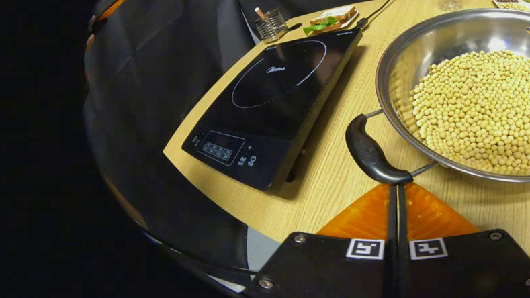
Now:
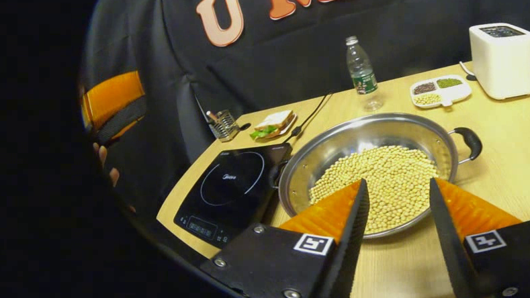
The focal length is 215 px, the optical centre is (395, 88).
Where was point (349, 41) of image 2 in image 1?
out of view
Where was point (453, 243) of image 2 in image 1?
on the gripper
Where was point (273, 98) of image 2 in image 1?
[328, 1]
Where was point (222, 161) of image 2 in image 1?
[267, 55]
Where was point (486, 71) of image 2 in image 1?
out of view
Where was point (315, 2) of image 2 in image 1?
out of view
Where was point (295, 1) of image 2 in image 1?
out of view
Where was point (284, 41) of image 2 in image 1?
out of view
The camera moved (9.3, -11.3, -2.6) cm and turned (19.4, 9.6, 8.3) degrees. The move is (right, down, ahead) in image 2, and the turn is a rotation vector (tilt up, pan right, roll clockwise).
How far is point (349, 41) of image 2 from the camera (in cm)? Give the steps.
Same point in image 1: out of view, so can't triangulate
Depth by eye ≈ 52.2 cm
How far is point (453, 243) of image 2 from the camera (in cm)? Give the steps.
Same point in image 1: it moves with the camera, so can't triangulate
Depth by eye ≈ 6.9 cm
